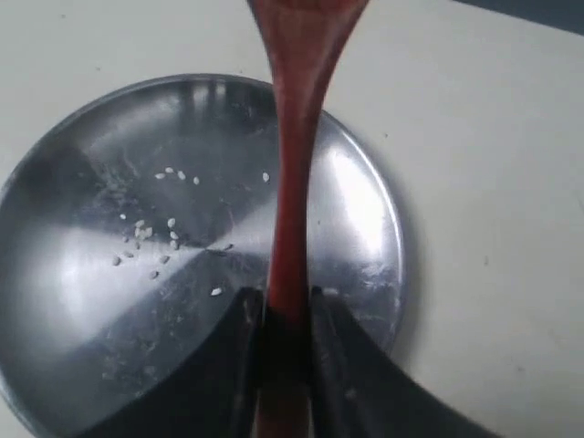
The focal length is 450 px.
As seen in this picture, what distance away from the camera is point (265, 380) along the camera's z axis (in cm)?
10.1

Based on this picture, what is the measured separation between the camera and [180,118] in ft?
0.78

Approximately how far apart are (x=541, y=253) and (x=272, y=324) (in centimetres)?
18.1

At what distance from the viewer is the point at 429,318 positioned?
212mm

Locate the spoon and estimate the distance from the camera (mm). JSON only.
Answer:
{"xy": [294, 164], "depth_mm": 103}

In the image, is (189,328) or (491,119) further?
(491,119)

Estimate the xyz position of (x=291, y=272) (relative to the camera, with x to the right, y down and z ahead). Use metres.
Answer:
(0.000, 0.017, 0.103)

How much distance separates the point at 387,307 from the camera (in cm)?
20.4

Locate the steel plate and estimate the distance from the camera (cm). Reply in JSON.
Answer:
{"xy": [83, 347], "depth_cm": 19.7}

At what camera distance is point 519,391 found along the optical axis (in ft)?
0.66

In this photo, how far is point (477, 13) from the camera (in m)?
0.29

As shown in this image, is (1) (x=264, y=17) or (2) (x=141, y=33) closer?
(1) (x=264, y=17)

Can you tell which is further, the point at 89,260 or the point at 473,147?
the point at 473,147

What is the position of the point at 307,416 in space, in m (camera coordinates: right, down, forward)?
(0.004, 0.048, 0.101)

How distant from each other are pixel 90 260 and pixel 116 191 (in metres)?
0.04

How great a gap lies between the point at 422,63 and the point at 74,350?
240 millimetres

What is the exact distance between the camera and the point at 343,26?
0.10 metres

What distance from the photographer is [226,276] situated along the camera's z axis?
213 mm

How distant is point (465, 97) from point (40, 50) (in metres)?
0.25
